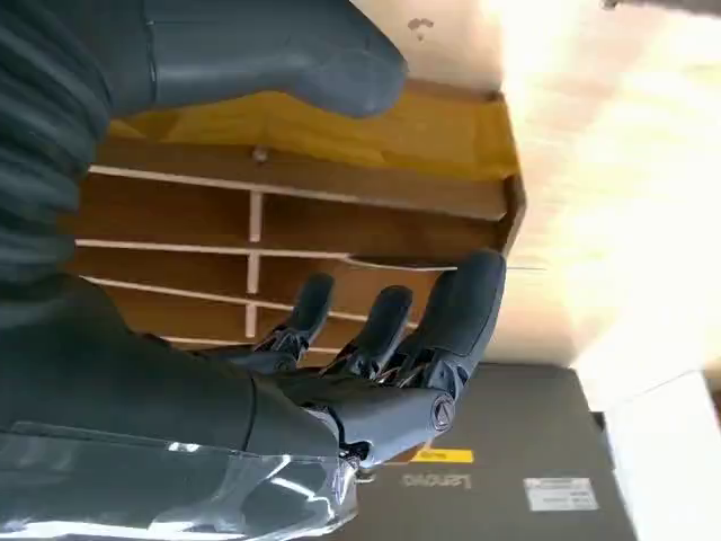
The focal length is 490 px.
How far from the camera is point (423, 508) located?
15.86 inches

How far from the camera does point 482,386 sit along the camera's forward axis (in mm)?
494

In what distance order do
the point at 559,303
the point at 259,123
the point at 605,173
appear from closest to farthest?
the point at 259,123
the point at 605,173
the point at 559,303

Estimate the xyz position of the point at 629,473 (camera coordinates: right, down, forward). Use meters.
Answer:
(0.351, 0.267, 0.599)

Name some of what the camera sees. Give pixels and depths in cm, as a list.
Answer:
- yellow card (445,455): 43.7 cm

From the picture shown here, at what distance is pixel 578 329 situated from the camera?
1.470 feet

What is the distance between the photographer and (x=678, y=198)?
0.276 m

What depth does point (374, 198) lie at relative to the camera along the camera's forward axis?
7.19 inches

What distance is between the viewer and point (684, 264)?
342mm

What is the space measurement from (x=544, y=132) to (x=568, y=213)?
7.7 centimetres

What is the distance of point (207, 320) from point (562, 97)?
193 millimetres

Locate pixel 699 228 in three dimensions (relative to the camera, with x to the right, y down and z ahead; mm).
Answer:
(226, -28, 302)

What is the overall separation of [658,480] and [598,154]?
50.1cm

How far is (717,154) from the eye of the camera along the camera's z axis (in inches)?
9.52

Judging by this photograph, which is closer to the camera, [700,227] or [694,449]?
[700,227]

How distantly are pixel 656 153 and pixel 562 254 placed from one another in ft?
0.347

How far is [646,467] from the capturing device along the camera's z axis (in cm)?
57.5

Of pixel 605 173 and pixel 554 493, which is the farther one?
pixel 554 493
